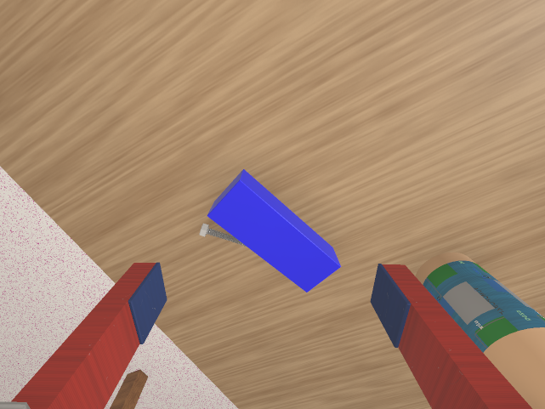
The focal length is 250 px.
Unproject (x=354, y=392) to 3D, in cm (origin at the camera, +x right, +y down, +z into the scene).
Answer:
(12.5, 28.7, 36.9)

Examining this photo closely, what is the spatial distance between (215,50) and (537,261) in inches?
15.23

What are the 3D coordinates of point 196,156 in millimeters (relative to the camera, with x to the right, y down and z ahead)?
(-70, -44, 224)

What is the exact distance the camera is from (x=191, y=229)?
254 millimetres

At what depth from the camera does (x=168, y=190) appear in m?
0.24

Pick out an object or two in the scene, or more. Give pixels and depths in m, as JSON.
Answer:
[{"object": "block", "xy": [274, 232], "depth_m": 0.218}, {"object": "bolt", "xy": [218, 234], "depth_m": 0.247}, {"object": "bottle", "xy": [503, 329], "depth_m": 0.189}]

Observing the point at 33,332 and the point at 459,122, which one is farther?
the point at 33,332

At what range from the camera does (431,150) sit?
227 mm

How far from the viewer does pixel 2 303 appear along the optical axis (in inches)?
53.28

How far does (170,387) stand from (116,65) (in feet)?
7.03

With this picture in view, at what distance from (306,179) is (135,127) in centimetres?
16.0

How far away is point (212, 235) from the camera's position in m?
0.25

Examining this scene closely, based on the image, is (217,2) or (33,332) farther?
(33,332)

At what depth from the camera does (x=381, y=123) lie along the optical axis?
21.7 cm

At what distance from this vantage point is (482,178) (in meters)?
0.24

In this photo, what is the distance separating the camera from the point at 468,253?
271 millimetres

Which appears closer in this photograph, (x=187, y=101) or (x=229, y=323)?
(x=187, y=101)

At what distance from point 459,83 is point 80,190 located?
34.9 cm
